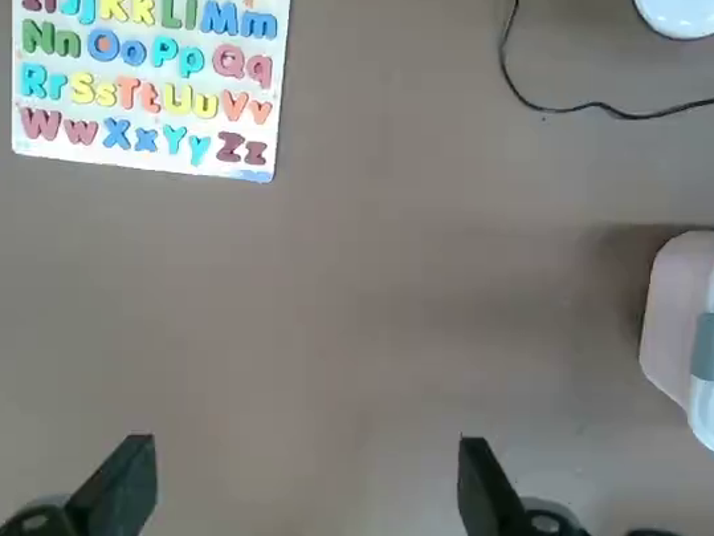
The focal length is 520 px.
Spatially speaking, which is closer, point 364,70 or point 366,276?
point 364,70

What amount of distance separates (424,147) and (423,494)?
0.446 m

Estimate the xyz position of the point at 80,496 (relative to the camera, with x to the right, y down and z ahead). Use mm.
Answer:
(-58, 48, 104)

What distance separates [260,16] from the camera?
559 millimetres

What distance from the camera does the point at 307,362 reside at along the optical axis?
63.7 centimetres

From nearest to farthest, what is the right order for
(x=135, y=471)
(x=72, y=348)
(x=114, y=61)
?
1. (x=135, y=471)
2. (x=114, y=61)
3. (x=72, y=348)

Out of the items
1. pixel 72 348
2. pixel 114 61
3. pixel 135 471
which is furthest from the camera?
pixel 72 348

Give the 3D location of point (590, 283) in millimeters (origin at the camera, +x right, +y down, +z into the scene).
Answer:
(285, 19, 638)

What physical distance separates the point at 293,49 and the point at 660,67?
0.415 m

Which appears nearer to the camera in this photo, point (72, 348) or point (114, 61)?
point (114, 61)

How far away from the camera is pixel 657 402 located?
0.672m

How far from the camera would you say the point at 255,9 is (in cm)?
55.8

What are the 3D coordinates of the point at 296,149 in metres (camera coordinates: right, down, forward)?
(-0.070, -0.136, 0.590)

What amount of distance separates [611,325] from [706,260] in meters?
0.155

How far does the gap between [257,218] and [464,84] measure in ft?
0.921

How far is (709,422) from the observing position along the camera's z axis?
20.30 inches

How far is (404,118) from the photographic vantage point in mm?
590

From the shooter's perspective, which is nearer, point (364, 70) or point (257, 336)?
point (364, 70)

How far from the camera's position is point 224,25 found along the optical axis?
55.9 centimetres

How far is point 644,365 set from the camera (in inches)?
24.79

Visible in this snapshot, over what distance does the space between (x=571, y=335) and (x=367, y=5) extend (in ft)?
1.503

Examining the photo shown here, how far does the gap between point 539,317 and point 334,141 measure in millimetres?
330

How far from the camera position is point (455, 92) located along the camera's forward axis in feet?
1.930
